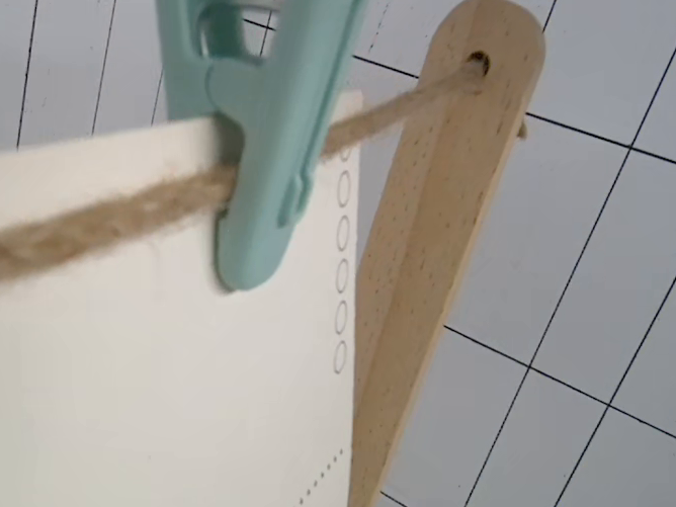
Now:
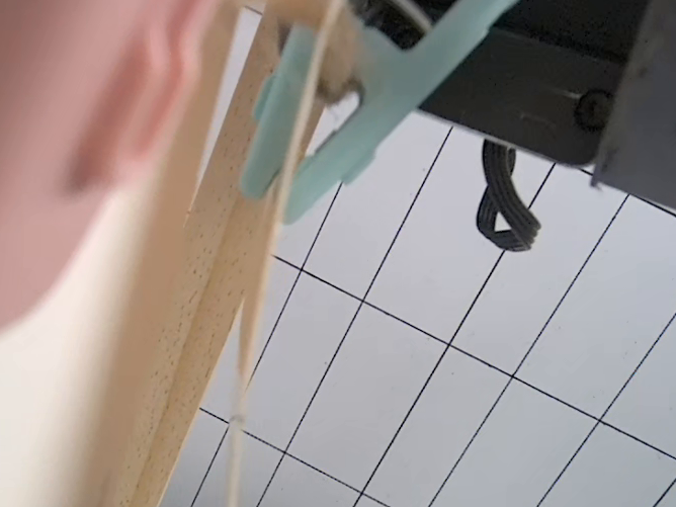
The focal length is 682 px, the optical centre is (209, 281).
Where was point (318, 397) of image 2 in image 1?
out of view
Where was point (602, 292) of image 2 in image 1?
out of view
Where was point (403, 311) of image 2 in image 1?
[667, 420]
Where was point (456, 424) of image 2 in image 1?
out of view
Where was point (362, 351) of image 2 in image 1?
[615, 466]
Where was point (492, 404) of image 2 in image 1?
out of view
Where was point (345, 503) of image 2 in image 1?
out of view
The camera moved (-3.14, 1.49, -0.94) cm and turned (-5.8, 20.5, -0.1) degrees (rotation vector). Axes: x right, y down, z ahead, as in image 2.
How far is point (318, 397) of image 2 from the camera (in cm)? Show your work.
In image 1: out of view, so can't triangulate
Estimated depth ≈ 60.5 cm
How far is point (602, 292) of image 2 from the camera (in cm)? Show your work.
In image 1: out of view, so can't triangulate
Estimated depth ≈ 52.7 cm
